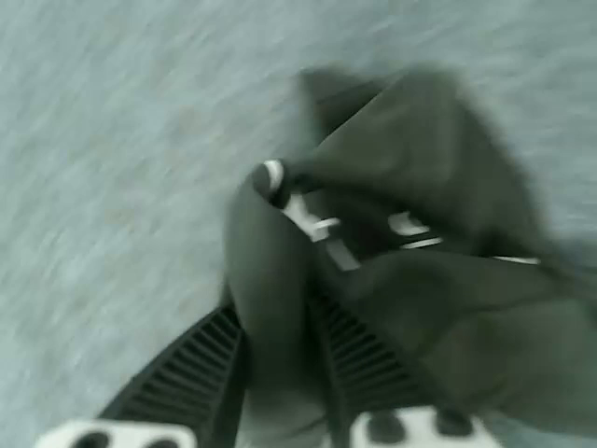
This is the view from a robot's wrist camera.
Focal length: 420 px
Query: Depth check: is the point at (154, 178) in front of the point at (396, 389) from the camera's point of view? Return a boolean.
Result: false
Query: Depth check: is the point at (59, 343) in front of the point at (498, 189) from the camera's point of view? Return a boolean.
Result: false
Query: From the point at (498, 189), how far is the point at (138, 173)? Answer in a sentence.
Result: The straight-line distance between the point at (498, 189) and the point at (138, 173) is 18.5 centimetres.
